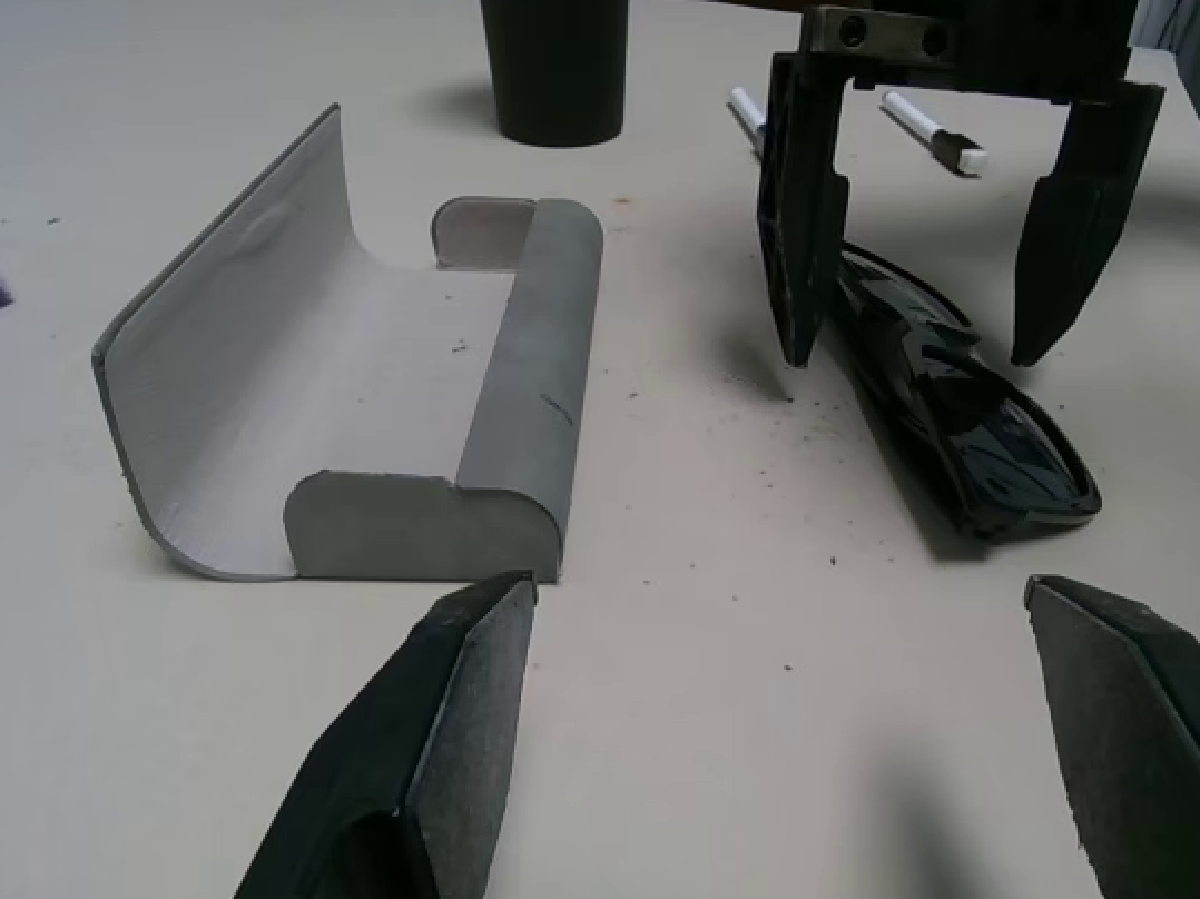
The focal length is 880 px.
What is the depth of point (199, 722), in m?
0.156
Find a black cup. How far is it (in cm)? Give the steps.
Pixel: (555, 23)
Opposite edges: (490, 57), (624, 57)
Size in pixels = 624 - 490 = 134 px
True size ≈ 5.9 cm
Depth = focal length · true size / size in pixels = 880 · 5.9 / 134 = 38.7 cm
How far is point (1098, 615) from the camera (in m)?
0.103
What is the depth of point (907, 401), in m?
0.221
